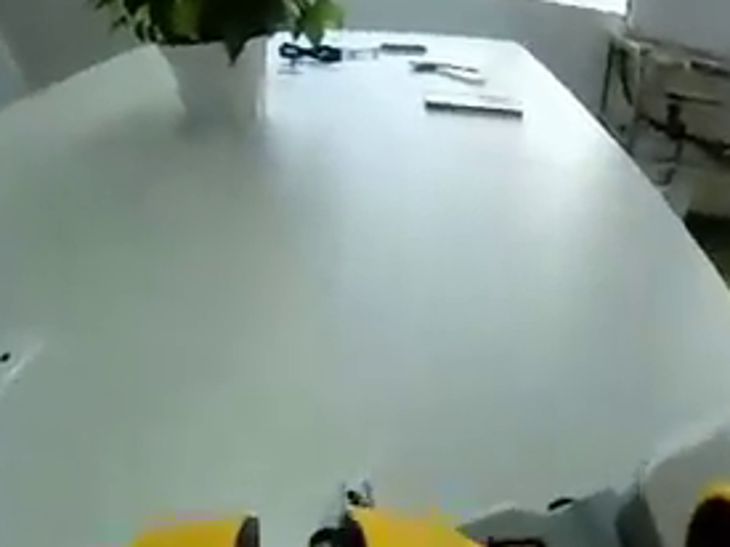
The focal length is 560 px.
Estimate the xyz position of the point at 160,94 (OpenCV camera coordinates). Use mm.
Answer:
(-383, -342, 980)

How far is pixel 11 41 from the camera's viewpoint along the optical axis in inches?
83.22

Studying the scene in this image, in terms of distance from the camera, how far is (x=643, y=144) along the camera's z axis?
1.90 metres

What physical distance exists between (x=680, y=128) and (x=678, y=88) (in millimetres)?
155

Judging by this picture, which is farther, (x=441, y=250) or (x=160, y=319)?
(x=441, y=250)

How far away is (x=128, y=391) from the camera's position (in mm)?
334

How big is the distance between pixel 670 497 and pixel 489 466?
19.2 centimetres

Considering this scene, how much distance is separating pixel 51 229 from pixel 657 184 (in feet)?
6.88

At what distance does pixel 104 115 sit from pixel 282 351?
2.319 feet

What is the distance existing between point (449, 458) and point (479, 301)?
16.3 centimetres

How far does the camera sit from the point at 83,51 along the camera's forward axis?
2.15 m

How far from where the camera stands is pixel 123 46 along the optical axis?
2.13 meters

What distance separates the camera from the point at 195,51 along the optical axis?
2.414ft

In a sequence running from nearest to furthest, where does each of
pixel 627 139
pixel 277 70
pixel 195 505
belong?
pixel 195 505 < pixel 277 70 < pixel 627 139

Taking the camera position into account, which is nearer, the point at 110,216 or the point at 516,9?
the point at 110,216

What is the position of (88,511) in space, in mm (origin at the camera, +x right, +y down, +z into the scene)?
(-142, 129, 254)

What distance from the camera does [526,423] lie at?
1.086 ft

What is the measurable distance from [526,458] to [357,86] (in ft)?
2.83

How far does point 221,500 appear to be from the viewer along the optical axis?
0.897ft

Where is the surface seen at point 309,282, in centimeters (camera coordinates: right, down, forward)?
(-4.5, 0.8, 45.2)

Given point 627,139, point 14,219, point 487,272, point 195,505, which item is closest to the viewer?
point 195,505

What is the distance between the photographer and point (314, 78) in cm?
107.5
